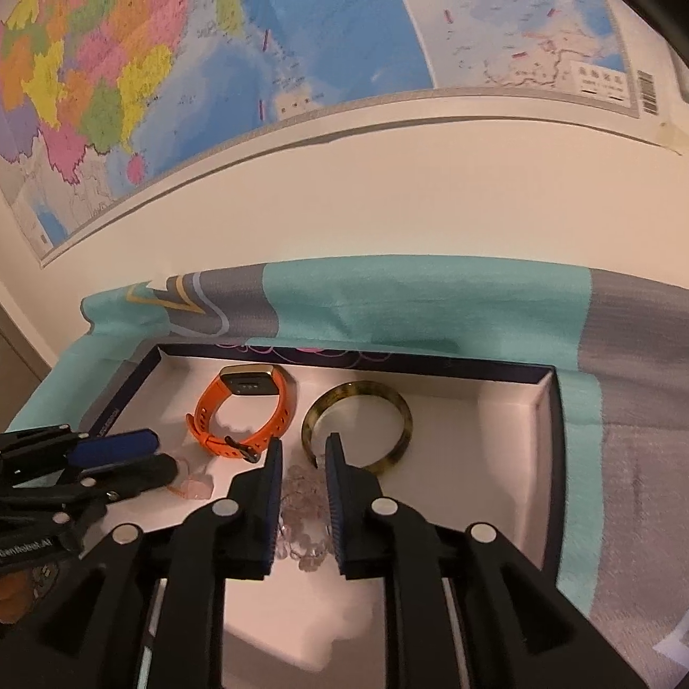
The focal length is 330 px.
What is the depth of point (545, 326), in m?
0.17
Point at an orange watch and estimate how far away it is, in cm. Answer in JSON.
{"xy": [247, 379], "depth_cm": 21.2}
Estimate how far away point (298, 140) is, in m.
0.18
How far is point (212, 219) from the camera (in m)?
0.27
